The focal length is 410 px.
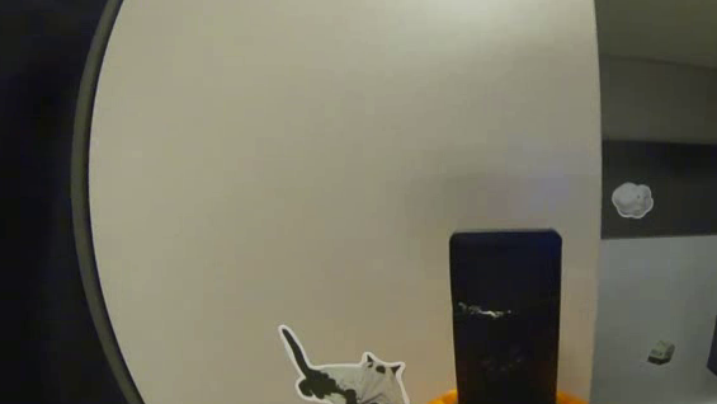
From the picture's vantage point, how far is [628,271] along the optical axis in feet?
1.219

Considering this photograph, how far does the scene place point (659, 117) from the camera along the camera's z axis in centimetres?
34.9

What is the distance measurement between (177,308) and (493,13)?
199 millimetres

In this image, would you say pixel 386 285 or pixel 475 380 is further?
pixel 386 285

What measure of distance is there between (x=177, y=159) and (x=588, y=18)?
18.4 centimetres

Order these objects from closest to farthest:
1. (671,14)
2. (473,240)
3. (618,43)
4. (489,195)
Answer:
1. (473,240)
2. (489,195)
3. (671,14)
4. (618,43)

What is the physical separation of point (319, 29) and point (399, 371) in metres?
0.155

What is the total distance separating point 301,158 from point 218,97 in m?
0.054

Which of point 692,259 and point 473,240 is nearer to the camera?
point 473,240

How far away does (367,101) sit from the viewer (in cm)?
14.6

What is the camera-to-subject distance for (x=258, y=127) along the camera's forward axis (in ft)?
0.526

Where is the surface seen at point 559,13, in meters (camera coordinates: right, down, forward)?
(0.068, -0.082, 0.123)

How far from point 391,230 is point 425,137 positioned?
3.9cm

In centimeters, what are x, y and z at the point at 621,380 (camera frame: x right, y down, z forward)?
(29.9, 25.4, 37.1)

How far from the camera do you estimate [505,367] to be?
10.0cm

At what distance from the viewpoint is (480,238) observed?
10.2 centimetres

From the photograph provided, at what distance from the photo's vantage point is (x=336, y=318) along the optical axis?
0.153 m

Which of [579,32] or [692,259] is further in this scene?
[692,259]

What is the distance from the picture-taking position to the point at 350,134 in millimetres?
148

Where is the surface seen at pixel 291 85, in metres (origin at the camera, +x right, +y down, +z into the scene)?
(-0.029, -0.051, 0.155)

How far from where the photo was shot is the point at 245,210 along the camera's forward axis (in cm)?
16.3

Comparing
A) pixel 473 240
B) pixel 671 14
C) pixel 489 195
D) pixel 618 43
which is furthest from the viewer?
pixel 618 43

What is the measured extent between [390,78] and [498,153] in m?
0.051
